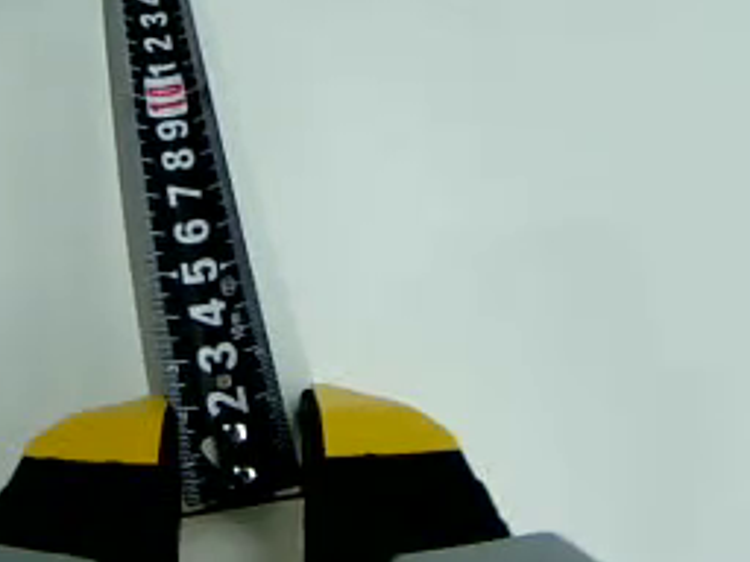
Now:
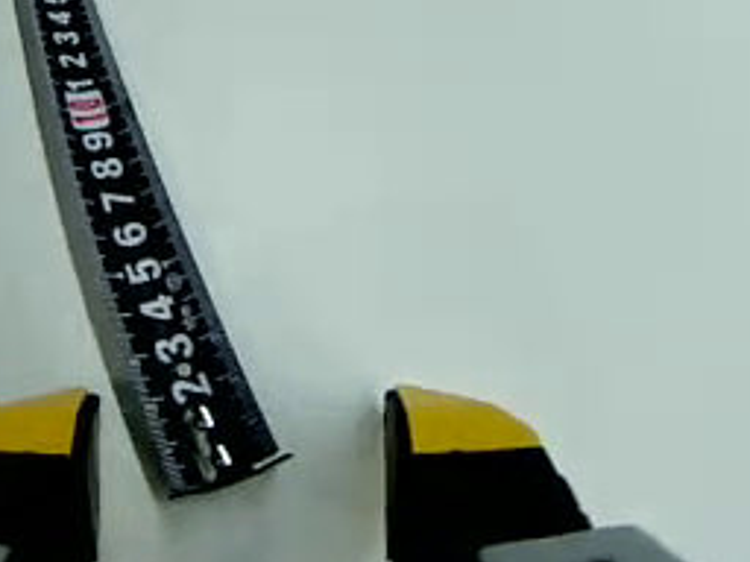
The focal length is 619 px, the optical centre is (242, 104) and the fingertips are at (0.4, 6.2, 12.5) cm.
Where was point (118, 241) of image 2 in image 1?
[178, 238]
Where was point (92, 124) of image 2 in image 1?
[168, 111]
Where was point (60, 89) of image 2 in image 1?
[139, 75]
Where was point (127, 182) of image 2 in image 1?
[196, 176]
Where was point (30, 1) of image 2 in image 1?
out of view
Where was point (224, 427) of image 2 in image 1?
[255, 447]
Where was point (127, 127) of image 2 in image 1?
[203, 115]
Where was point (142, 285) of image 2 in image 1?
[195, 287]
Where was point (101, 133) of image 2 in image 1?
[176, 121]
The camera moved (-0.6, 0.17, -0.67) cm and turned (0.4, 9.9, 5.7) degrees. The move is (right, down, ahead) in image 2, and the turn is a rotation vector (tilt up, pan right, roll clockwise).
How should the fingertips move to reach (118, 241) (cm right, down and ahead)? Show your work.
In image 1: (178, 238)
Lens distortion: too large to triangulate
Estimated depth ≈ 14.1 cm
Right of the camera = (x − centre x) × depth ÷ focal length = (118 − 242) × 14.1 ÷ 619 = -2.8 cm
Down from the camera = (y − centre y) × depth ÷ focal length = (241 − 104) × 14.1 ÷ 619 = 3.1 cm
Offset = (right, down, depth) − fingertips = (-2.8, 3.1, 14.1) − (0.4, 6.2, 12.5) = (-3.2, -3.1, 1.6) cm
Between the fingers? no
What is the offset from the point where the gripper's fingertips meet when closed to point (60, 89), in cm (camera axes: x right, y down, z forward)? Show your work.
In image 1: (139, 75)
Lens distortion: too large to triangulate
Estimated depth ≈ 16.9 cm
Right of the camera = (x − centre x) × depth ÷ focal length = (60 − 242) × 16.9 ÷ 619 = -5.0 cm
Down from the camera = (y − centre y) × depth ÷ focal length = (89 − 104) × 16.9 ÷ 619 = -0.4 cm
Offset = (right, down, depth) − fingertips = (-5.0, -0.4, 16.9) − (0.4, 6.2, 12.5) = (-5.4, -6.6, 4.4) cm
Between the fingers? no
